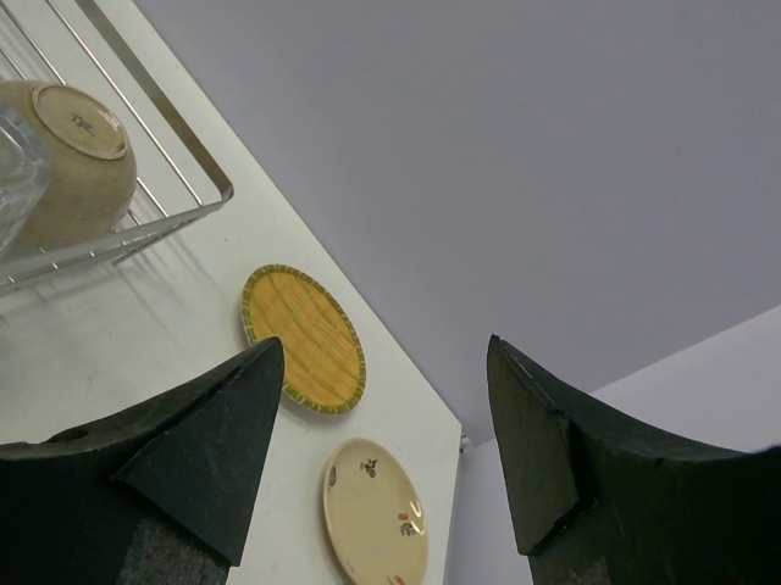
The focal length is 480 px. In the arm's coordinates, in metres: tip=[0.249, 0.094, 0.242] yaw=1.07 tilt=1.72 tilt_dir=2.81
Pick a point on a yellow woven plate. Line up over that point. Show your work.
Yellow woven plate: at (286, 304)
Spot straight below the gripper: (27, 569)
Gap right in the picture ≈ 0.095 m
Gap up in the picture ≈ 0.305 m
Picture right, in the arm's axes = (cos(yaw), sin(yaw)) = (cos(1.07), sin(1.07)) = (0.480, 0.877)
Picture up, in the arm's axes = (-sin(yaw), cos(yaw)) = (-0.877, 0.480)
Move = gap right × picture right + gap up × picture up = 0.095 × (0.480, 0.877) + 0.305 × (-0.877, 0.480) = (-0.222, 0.230) m
New position = tip + move = (0.249, 0.094) + (-0.222, 0.230) = (0.027, 0.324) m
Distance to move = √((-0.222)² + 0.230²) = 0.320 m
Already lined up (within 0.02 m)? 0.320 ≥ 0.02, so no
